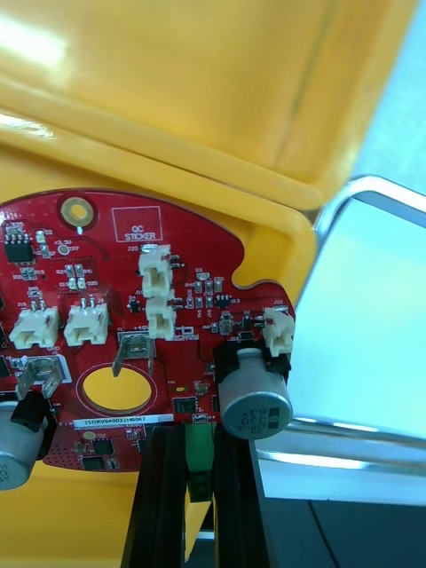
* **distance from camera to the surface at (x=188, y=168):** 187 mm
* **distance from camera to the surface at (x=406, y=469):** 380 mm
* **distance from camera to the surface at (x=281, y=196):** 202 mm
* **distance from camera to the surface at (x=325, y=532):** 634 mm
* **distance from camera to the surface at (x=401, y=111):** 270 mm
* **distance from camera to the surface at (x=140, y=176):** 183 mm
* **depth at the surface at (x=165, y=143):** 181 mm
* **real distance the surface at (x=140, y=176) to the surface at (x=406, y=469):** 420 mm
